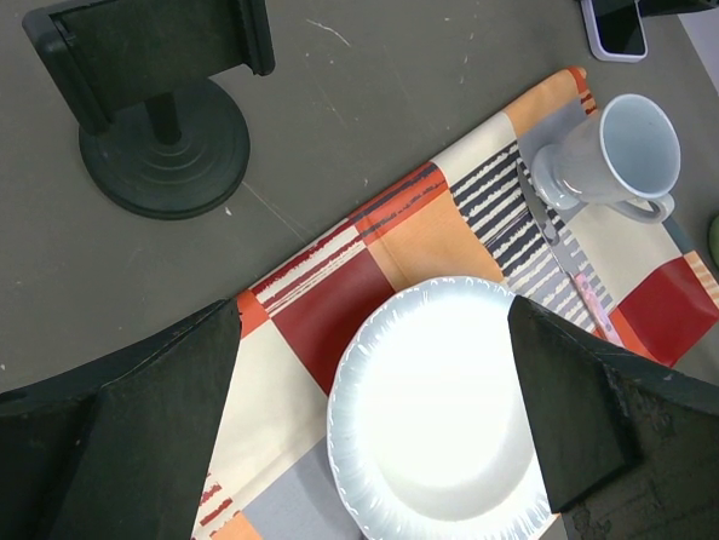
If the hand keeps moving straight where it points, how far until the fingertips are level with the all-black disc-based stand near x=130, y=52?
2.8 inches from the fingertips.
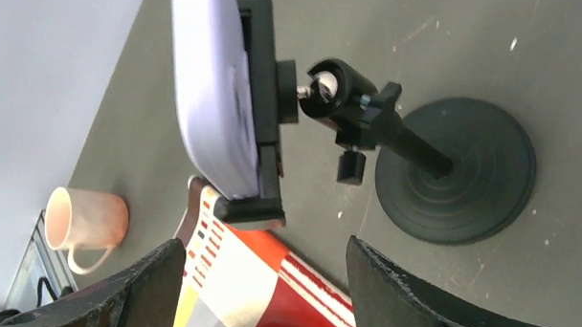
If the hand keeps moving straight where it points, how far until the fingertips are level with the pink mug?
8.9 inches from the fingertips.
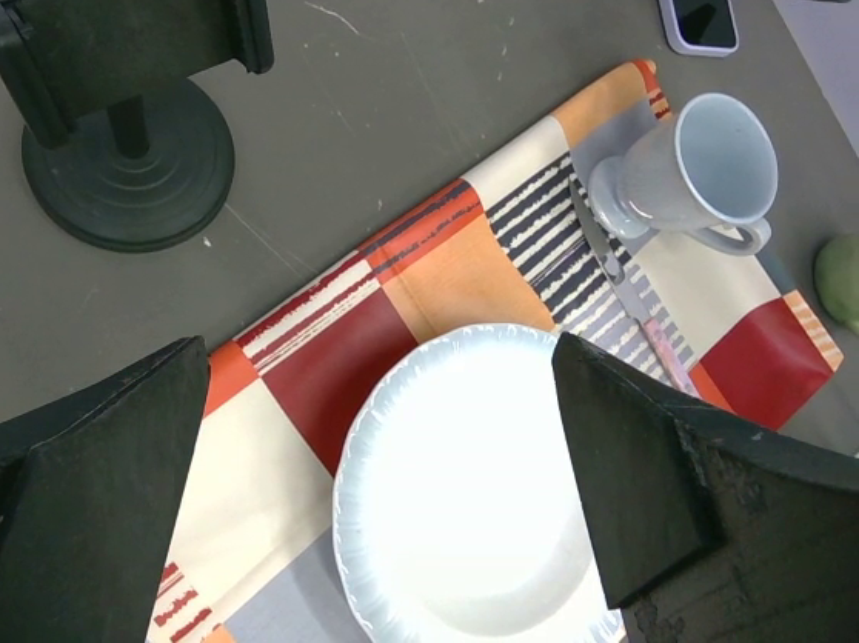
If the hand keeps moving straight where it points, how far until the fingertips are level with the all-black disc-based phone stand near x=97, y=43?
2.8 inches from the fingertips.
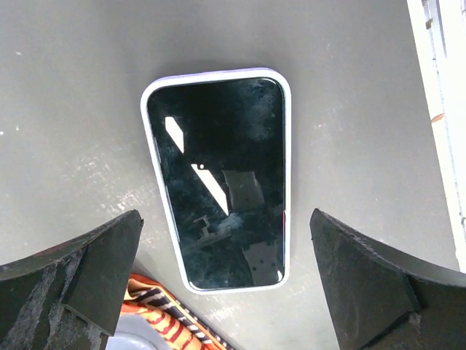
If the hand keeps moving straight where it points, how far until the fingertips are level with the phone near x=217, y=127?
1.5 inches from the fingertips.
